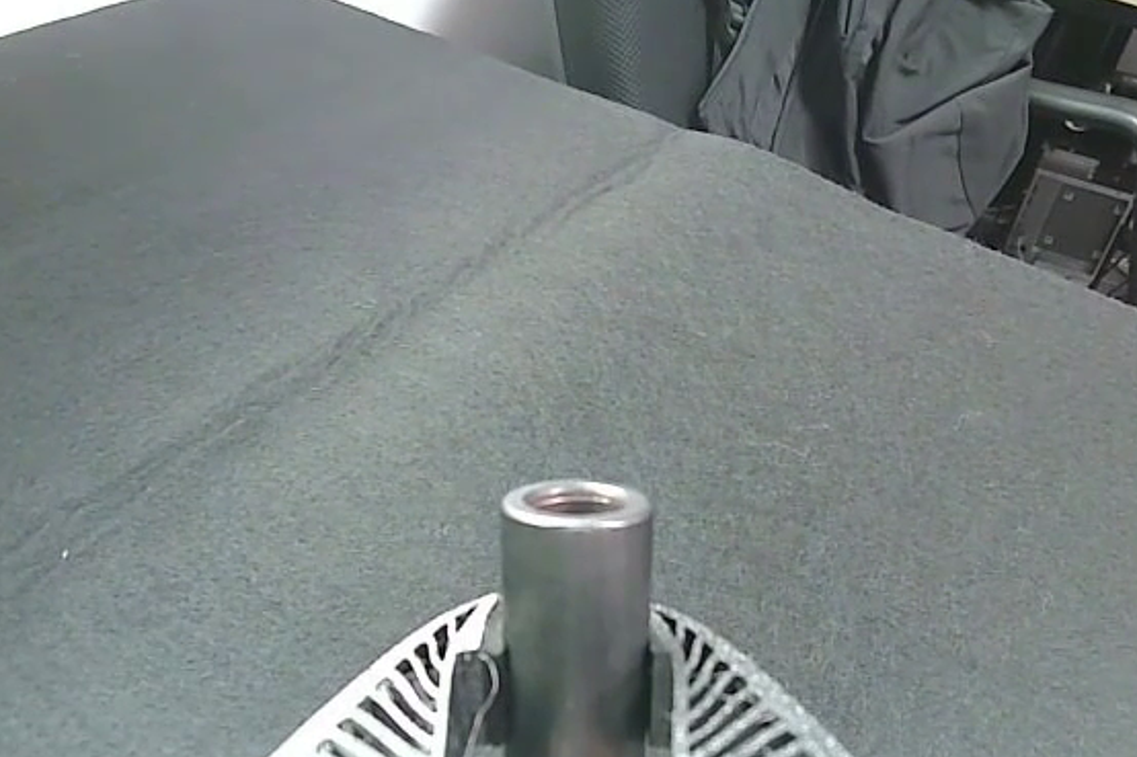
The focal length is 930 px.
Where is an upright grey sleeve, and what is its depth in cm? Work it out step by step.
Pixel: (577, 626)
Opposite edges: (503, 634), (648, 637)
Apparent size = √((648 - 503)² + (637 - 634)²) = 145 px
True size ≈ 1.9 cm
Depth = focal length × true size / apparent size = 930 × 1.9 / 145 = 12.2 cm
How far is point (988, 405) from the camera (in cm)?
34.8
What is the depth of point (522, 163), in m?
0.445
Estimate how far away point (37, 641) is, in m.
0.250
